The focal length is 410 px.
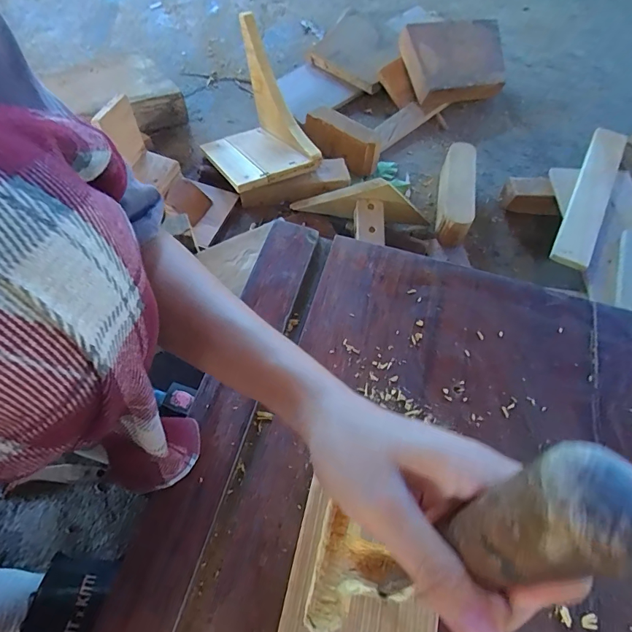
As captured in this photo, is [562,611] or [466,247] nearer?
[562,611]

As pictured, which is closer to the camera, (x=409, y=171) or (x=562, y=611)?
(x=562, y=611)

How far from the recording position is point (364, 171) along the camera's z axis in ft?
2.546

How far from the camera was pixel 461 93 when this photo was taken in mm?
835

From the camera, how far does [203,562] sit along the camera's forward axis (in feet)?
1.049

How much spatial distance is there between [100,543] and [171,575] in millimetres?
218

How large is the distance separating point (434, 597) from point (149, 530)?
0.256 meters

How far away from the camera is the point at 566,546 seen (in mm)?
102

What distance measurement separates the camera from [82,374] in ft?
0.418

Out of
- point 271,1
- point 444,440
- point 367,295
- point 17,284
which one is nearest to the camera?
point 17,284

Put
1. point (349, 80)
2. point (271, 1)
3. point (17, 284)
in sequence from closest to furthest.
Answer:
point (17, 284), point (349, 80), point (271, 1)

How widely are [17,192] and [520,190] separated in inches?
29.64

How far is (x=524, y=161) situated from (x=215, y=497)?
828 mm

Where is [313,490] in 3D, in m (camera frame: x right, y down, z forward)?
(-0.002, 0.134, 0.313)

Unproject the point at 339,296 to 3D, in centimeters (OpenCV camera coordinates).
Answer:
(2.5, -2.0, 42.5)

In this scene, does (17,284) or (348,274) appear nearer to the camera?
(17,284)

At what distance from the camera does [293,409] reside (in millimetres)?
217

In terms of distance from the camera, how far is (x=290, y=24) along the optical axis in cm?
103.6

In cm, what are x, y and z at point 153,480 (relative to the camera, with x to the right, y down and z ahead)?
(-11.9, 12.1, 29.9)

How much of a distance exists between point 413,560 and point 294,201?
1.983 ft

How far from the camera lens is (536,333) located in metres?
0.411

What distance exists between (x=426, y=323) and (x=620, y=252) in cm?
42.6

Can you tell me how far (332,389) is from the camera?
21.1 centimetres
